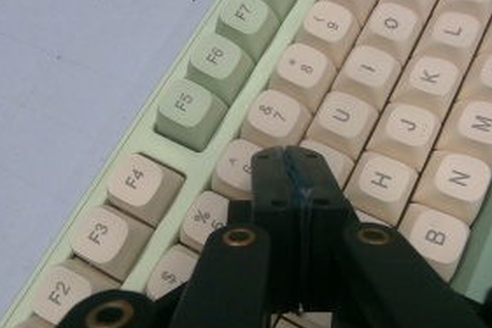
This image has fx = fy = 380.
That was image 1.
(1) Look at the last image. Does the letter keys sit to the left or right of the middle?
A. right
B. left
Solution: A
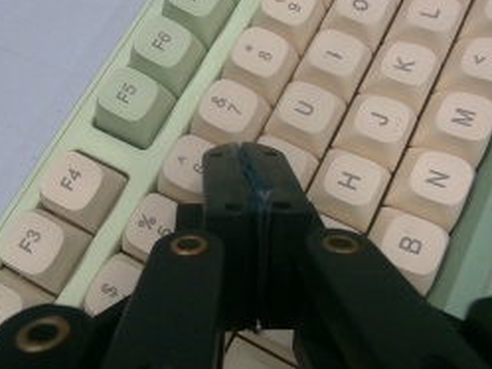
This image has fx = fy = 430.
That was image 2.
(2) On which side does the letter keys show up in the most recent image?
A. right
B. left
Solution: A
